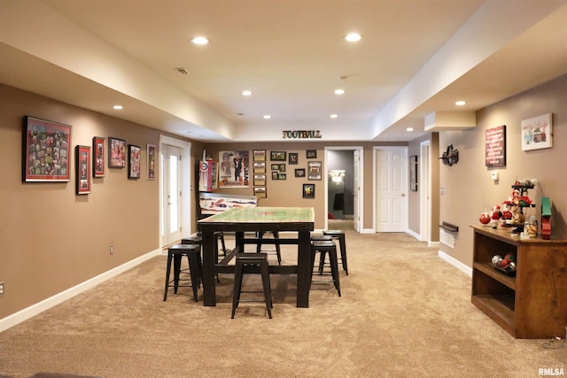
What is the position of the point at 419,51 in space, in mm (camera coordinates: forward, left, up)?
(3785, -1310, 1323)

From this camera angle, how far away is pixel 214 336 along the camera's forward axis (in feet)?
10.3

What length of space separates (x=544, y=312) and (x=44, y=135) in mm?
4636

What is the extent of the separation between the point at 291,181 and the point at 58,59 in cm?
667

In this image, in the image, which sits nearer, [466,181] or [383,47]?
[383,47]

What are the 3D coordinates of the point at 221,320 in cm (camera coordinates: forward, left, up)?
(351, 55, -117)

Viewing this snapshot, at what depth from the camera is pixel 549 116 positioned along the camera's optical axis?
3395 millimetres

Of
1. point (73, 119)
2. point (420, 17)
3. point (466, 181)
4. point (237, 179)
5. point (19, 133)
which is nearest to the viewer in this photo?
point (420, 17)

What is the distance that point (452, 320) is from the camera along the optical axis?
349 centimetres

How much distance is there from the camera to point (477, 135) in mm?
4949

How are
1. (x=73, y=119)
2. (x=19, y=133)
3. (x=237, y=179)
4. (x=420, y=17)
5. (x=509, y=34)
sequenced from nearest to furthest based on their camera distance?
(x=509, y=34)
(x=420, y=17)
(x=19, y=133)
(x=73, y=119)
(x=237, y=179)

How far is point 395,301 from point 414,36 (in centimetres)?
256

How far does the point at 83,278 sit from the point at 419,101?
4.34m

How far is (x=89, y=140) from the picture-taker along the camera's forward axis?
458cm

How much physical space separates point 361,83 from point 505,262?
274cm

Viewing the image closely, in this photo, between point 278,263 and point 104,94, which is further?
point 278,263

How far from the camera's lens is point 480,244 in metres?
3.86

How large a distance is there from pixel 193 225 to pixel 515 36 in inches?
280

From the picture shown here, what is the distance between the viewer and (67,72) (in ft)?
9.87

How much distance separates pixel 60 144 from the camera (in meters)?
4.02

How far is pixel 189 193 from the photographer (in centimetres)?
811

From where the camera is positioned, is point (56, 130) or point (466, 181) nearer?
point (56, 130)

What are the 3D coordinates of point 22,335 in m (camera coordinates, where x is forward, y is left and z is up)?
(3.15, 2.09, -1.17)
